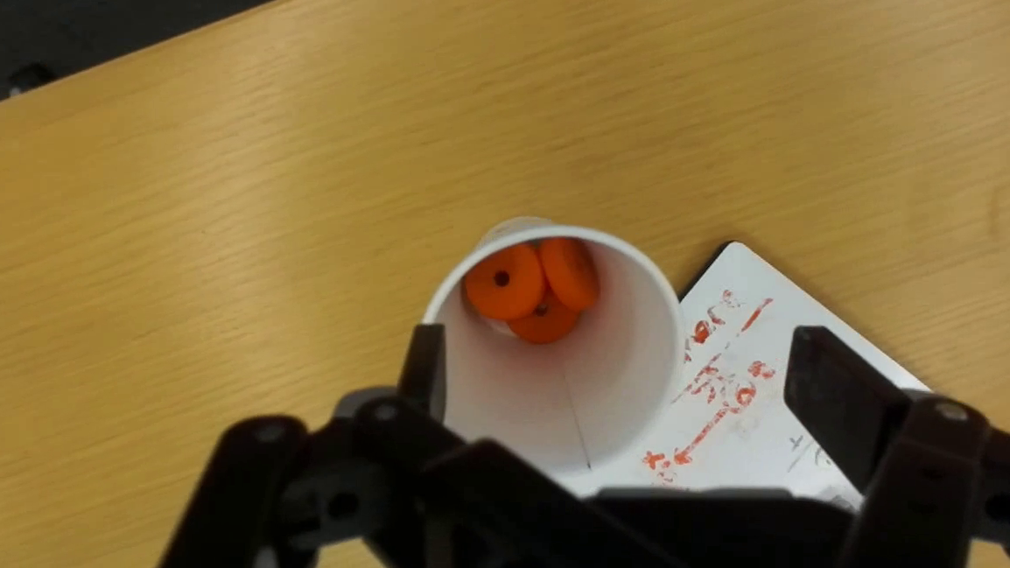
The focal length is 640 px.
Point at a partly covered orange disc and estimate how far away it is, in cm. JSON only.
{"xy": [543, 325], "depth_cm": 31.2}
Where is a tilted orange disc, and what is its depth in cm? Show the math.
Position in the image: (572, 274)
Edges: (547, 281), (594, 265)
Size in the image = sqrt((594 - 547)^2 + (281 - 265)^2) = 50 px
Actual size ≈ 2.4 cm
Depth = focal length * actual size / size in the image = 640 * 2.4 / 50 = 30.7 cm
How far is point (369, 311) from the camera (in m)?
0.32
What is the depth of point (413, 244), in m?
0.31
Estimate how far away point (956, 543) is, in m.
0.08
